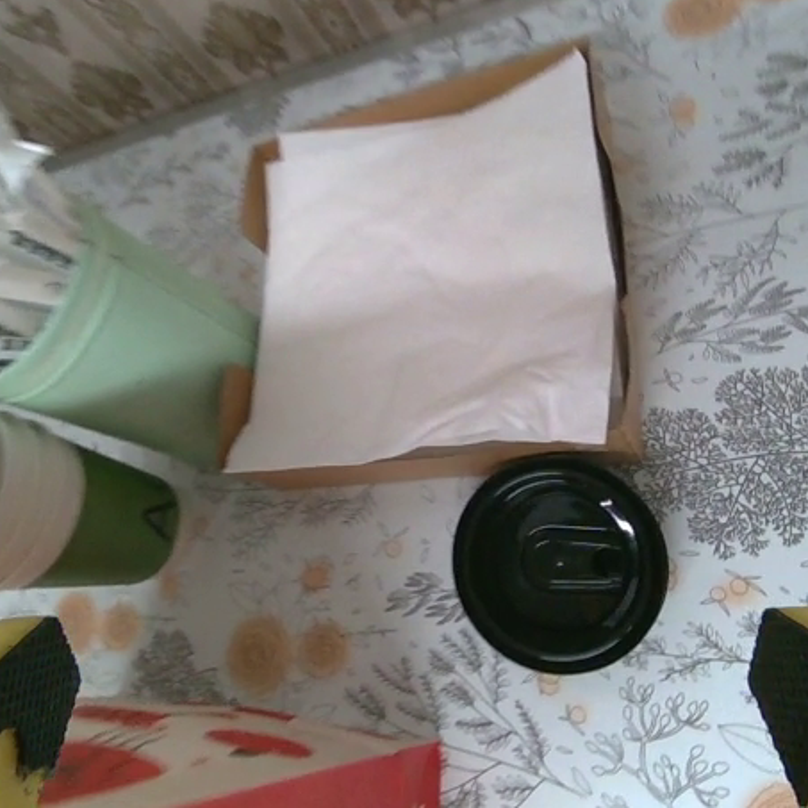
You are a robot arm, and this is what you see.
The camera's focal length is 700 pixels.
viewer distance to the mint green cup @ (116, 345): 32.8 centimeters
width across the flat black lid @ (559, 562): 8.8 centimeters
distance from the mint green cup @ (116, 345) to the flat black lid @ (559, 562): 22.7 centimeters
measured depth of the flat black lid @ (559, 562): 30.8 centimeters
